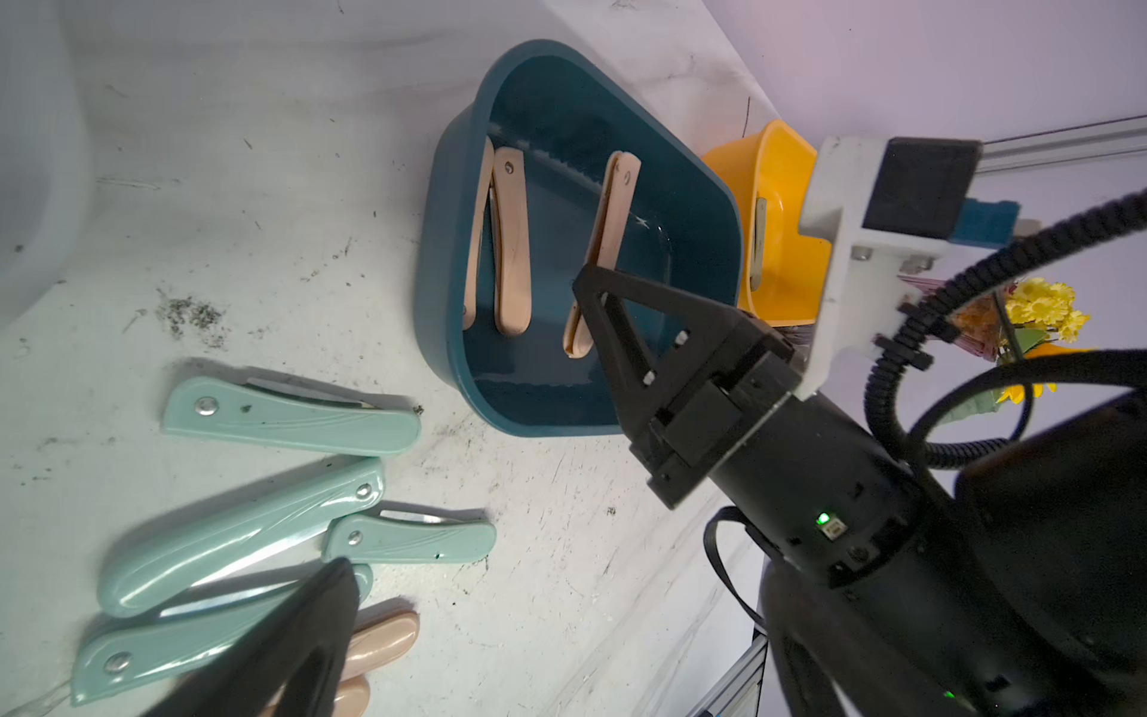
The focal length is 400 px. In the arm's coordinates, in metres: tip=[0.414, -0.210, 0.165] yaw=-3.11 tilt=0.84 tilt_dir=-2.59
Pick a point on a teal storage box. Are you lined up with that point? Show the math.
Teal storage box: pixel (551, 108)
Spot straight below the gripper: (367, 446)
Error right in the picture ~ 0.088 m
Error up in the picture ~ 0.160 m
Picture right, in the arm's axes = (cos(yaw), sin(yaw)) = (cos(-3.11), sin(-3.11)) = (-1.000, -0.032)
Picture up, in the arm's axes = (-sin(yaw), cos(yaw)) = (0.032, -1.000)
Move = error right * picture right + error up * picture up = 0.088 * (-1.000, -0.032) + 0.160 * (0.032, -1.000) = (-0.083, -0.163) m
Goal = tip + move = (0.414, -0.210) + (-0.083, -0.163) = (0.331, -0.373) m
Distance to move = sqrt((-0.083)**2 + (-0.163)**2) = 0.183 m
Lined up (within 0.02 m)? 0.183 >= 0.02, so no
